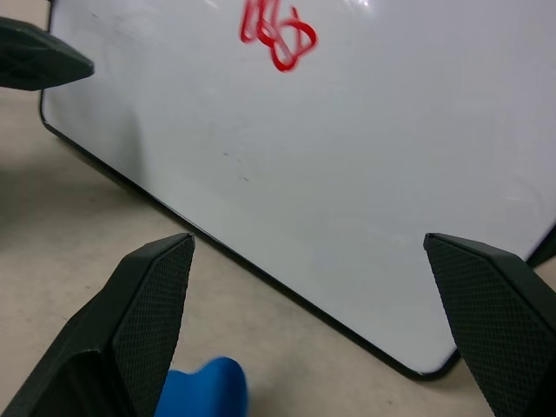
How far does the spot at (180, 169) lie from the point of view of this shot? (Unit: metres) 0.194m.
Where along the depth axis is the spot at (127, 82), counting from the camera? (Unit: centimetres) 19.8cm.
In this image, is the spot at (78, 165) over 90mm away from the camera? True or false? True.
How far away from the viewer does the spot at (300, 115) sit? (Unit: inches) 6.1in.
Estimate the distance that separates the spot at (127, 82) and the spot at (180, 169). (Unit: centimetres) 6.1cm.
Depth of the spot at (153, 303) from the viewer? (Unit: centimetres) 7.2cm.
